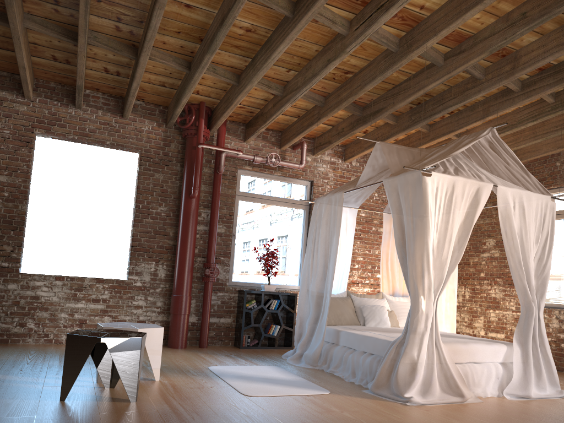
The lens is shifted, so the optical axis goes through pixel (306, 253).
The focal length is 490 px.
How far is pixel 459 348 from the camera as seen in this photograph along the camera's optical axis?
15.7 ft

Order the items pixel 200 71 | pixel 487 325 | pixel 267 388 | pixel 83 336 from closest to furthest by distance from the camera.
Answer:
pixel 83 336, pixel 267 388, pixel 200 71, pixel 487 325

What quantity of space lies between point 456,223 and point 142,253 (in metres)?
4.27

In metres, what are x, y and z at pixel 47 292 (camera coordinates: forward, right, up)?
(6.21, -3.31, -0.49)

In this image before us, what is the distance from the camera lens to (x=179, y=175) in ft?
22.9

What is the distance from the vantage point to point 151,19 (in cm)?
438

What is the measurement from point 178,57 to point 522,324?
189 inches

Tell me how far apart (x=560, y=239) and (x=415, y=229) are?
381 cm

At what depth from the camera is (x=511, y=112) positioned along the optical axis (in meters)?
6.54

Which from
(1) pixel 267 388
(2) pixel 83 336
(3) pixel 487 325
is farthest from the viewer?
(3) pixel 487 325

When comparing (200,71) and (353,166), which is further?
(353,166)

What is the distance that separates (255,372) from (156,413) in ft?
6.09

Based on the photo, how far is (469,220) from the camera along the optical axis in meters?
4.70

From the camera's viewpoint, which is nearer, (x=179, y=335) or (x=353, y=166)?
(x=179, y=335)

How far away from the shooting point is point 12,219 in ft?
19.9

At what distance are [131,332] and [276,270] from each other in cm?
392

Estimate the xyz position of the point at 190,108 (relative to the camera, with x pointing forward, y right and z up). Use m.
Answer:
(6.77, -1.62, 2.02)

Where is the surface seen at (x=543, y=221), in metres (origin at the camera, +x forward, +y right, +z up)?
(5.16, 2.52, 0.34)

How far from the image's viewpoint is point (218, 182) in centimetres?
698

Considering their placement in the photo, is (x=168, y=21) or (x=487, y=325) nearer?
(x=168, y=21)

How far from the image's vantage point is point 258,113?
22.8ft

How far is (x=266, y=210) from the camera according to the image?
301 inches

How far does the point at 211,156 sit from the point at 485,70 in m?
3.88
